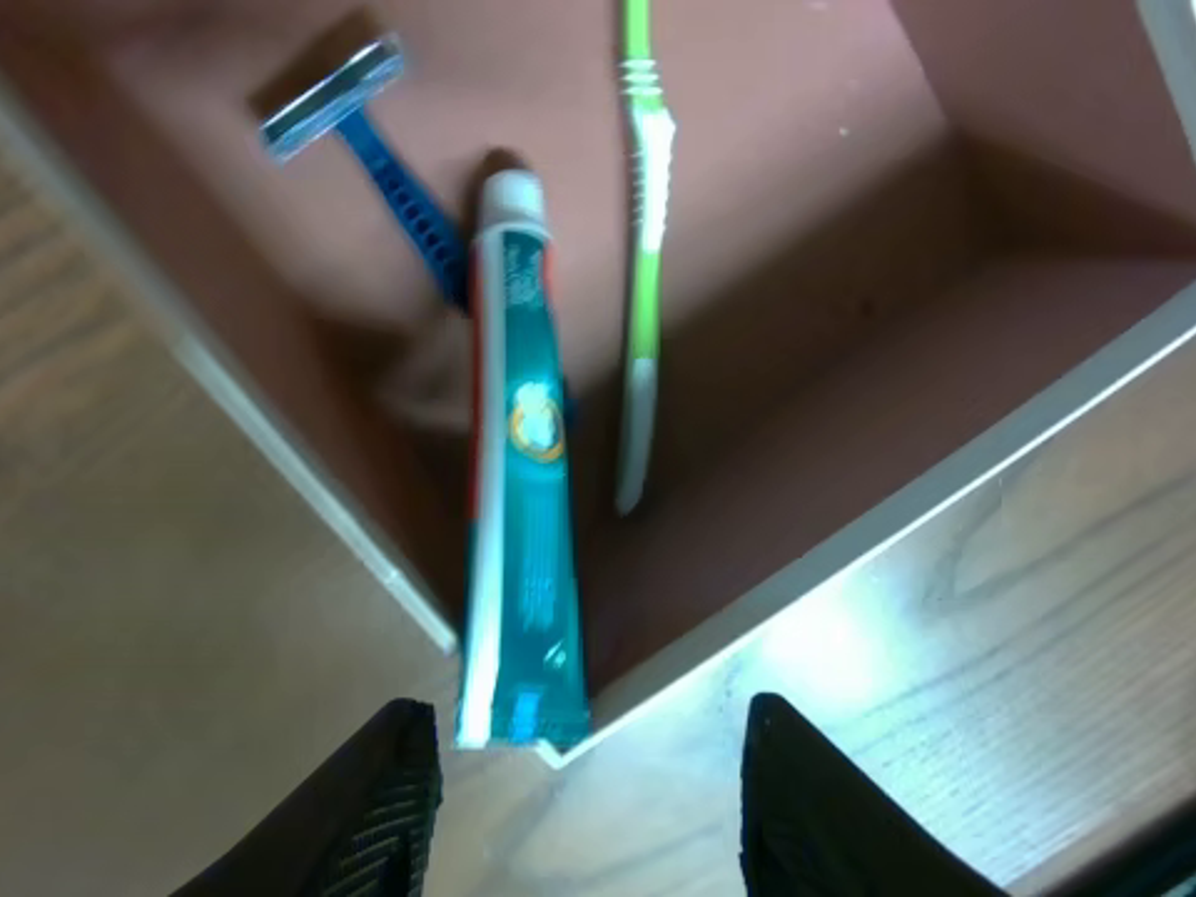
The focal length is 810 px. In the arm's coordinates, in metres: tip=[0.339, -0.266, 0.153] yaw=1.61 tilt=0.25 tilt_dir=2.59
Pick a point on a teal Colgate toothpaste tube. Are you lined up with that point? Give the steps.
Teal Colgate toothpaste tube: at (522, 708)
Spot straight below the gripper: (510, 507)
Offset right in the image ~ 0.001 m
Offset up in the image ~ -0.038 m
Image right, in the arm's axes = (cos(yaw), sin(yaw)) = (cos(1.61), sin(1.61)) = (-0.039, 0.999)
Image up, in the arm's axes = (-sin(yaw), cos(yaw)) = (-0.999, -0.039)
Move = offset right * image right + offset up * image up = 0.001 * (-0.039, 0.999) + (-0.038) * (-0.999, -0.039) = (0.038, 0.002) m
Goal = tip + move = (0.339, -0.266) + (0.038, 0.002) = (0.377, -0.264) m
Distance to move = sqrt(0.038**2 + 0.002**2) = 0.038 m
Lined up (within 0.02 m)? 0.038 >= 0.02, so no
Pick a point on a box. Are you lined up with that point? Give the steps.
Box: at (970, 213)
Spot straight below the gripper: (510, 507)
Offset right in the image ~ 0.147 m
Offset up in the image ~ 0.066 m
Image right, in the arm's axes = (cos(yaw), sin(yaw)) = (cos(1.61), sin(1.61)) = (-0.039, 0.999)
Image up, in the arm's axes = (-sin(yaw), cos(yaw)) = (-0.999, -0.039)
Move = offset right * image right + offset up * image up = 0.147 * (-0.039, 0.999) + 0.066 * (-0.999, -0.039) = (-0.072, 0.144) m
Goal = tip + move = (0.339, -0.266) + (-0.072, 0.144) = (0.267, -0.122) m
Distance to move = sqrt((-0.072)**2 + 0.144**2) = 0.161 m
Lined up (within 0.02 m)? 0.161 >= 0.02, so no
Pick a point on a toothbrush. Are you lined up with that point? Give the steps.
Toothbrush: at (644, 88)
Spot straight below the gripper: (510, 507)
Offset right in the image ~ 0.042 m
Offset up in the image ~ 0.097 m
Image right, in the arm's axes = (cos(yaw), sin(yaw)) = (cos(1.61), sin(1.61)) = (-0.039, 0.999)
Image up, in the arm's axes = (-sin(yaw), cos(yaw)) = (-0.999, -0.039)
Move = offset right * image right + offset up * image up = 0.042 * (-0.039, 0.999) + 0.097 * (-0.999, -0.039) = (-0.099, 0.038) m
Goal = tip + move = (0.339, -0.266) + (-0.099, 0.038) = (0.240, -0.228) m
Distance to move = sqrt((-0.099)**2 + 0.038**2) = 0.106 m
Lined up (within 0.02 m)? 0.106 >= 0.02, so no
